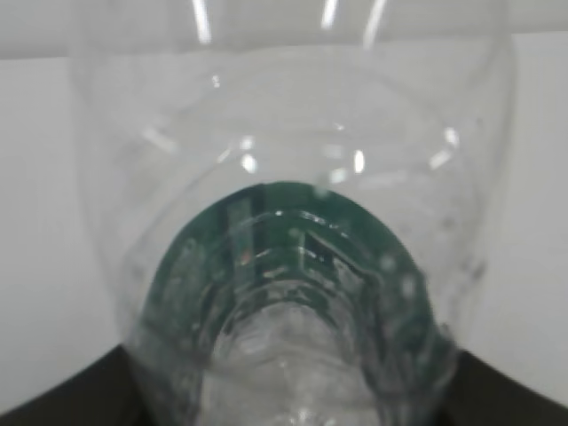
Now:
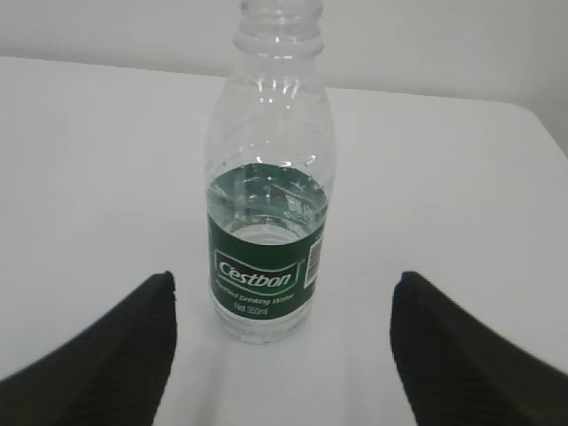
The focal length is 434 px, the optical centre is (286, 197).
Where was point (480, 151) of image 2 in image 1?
[544, 93]
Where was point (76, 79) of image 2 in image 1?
[48, 74]
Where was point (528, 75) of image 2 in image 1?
out of view
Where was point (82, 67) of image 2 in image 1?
[54, 60]
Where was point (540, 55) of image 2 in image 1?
out of view
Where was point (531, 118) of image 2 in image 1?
out of view
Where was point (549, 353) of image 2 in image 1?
out of view
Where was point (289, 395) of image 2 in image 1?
out of view
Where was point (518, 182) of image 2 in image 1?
out of view
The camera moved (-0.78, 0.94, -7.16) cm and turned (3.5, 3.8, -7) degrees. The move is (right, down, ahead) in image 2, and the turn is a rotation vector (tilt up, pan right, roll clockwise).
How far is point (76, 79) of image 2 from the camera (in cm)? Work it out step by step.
Match in image 1: (48, 74)
Lens distortion: small
Without the rotation = (48, 74) rotated by (-3.5, -3.8, 7) degrees = (30, 68)
Parallax in x = 30 − 76 = -46 px
Pixels from centre = 30 − 286 = -256 px
Depth = (focal length × move right − pixels from centre × move ahead) / parallax = (434 × (-0.78) − (-256) × (-7.16)) / (-46) = (-338.52 − 1832.96) / (-46) = -2171.48 / (-46) = 47.2 cm
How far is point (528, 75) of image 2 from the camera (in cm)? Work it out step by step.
Match in image 1: out of view, so can't triangulate
Estimated depth ≈ 47.5 cm
